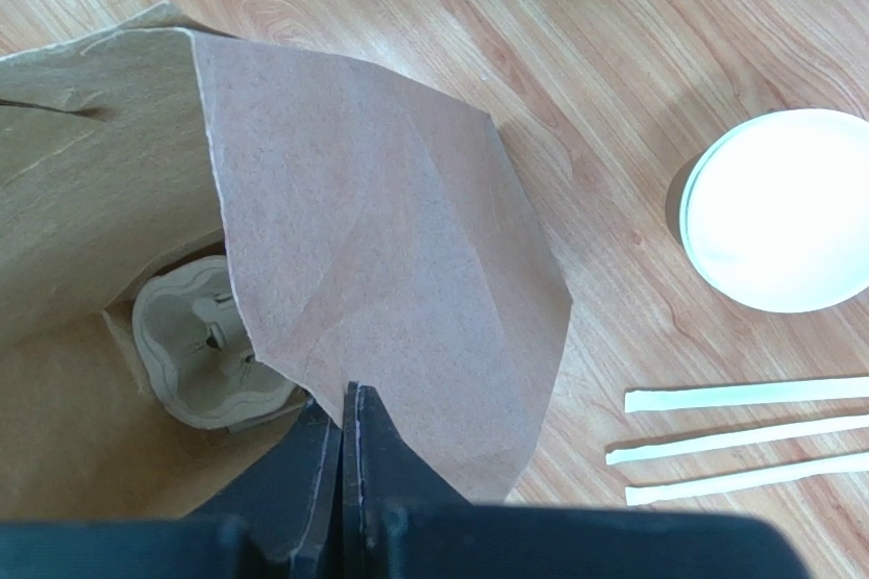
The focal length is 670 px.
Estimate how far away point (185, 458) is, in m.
0.436
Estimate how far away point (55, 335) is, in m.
0.384
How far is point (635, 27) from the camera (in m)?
0.383
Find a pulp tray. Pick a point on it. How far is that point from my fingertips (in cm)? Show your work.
Where the fingertips would meet: at (339, 394), depth: about 14.9 cm
Pulp tray: at (209, 351), depth: about 45.8 cm
Forward = object depth - fingertip depth = 45.8 - 14.9 = 30.9 cm
Right of the fingertips: about -8.9 cm
Down from the fingertips: about 0.6 cm
Total distance = sqrt(forward^2 + right^2 + down^2) = sqrt(30.9^2 + (-8.9)^2 + 0.6^2) = 32.2 cm
